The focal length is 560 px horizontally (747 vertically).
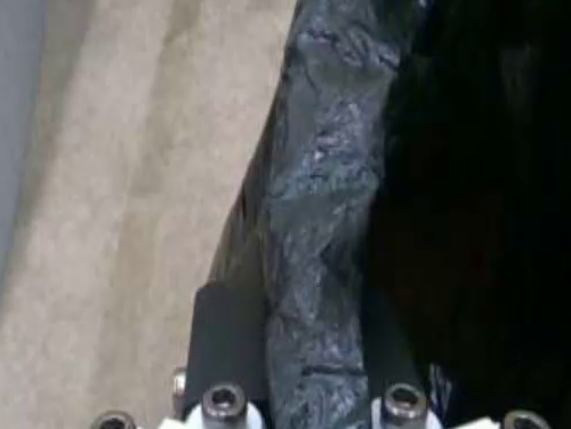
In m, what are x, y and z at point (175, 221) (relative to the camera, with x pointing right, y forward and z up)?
(-0.120, 0.596, -0.006)

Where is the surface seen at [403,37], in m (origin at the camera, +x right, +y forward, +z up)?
(0.026, 0.132, 0.030)

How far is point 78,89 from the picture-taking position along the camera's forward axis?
71.2cm

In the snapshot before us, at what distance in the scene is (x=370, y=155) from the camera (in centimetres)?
11.6

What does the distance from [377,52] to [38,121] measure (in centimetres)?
65.7

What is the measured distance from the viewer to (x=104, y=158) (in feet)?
2.127

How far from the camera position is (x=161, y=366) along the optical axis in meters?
0.511

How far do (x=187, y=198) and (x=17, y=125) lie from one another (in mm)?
220

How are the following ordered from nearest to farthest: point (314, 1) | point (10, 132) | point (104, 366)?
point (314, 1)
point (104, 366)
point (10, 132)

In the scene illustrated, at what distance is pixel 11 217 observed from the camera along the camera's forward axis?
60.2 centimetres

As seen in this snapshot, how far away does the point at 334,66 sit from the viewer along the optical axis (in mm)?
120

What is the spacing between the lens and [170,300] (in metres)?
0.546

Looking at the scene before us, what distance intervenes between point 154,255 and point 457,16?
465mm

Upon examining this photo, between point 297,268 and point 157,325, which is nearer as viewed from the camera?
point 297,268

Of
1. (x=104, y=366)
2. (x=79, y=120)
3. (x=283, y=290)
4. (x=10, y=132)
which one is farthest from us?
(x=79, y=120)

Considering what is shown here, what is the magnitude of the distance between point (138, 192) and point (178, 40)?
20.1 centimetres

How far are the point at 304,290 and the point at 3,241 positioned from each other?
0.570 metres

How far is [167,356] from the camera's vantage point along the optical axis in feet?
1.692

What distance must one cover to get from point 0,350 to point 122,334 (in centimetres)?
12.6

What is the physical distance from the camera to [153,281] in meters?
0.558

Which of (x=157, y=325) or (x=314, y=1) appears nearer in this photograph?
(x=314, y=1)

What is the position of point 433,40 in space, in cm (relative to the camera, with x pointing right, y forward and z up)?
(3.7, 14.9, 3.3)
